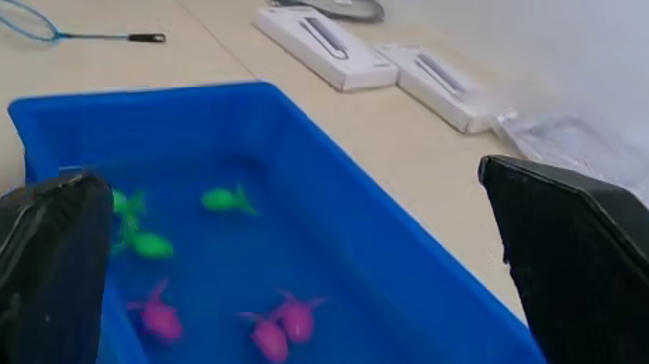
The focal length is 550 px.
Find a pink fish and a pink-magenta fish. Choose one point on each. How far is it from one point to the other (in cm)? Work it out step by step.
Pink fish: pixel (159, 316), depth ≈ 28.0 cm
Pink-magenta fish: pixel (294, 315), depth ≈ 30.2 cm
Gap across the image ≈ 7.0 cm
Depth gap = 30.2 - 28.0 = 2.2 cm
Straight-line distance = sqrt(gap across the image^2 + depth gap^2) = sqrt(7.0^2 + 2.2^2) = 7.3 cm
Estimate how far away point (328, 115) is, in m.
0.558
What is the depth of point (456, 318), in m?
0.292
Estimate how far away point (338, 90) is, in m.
0.618
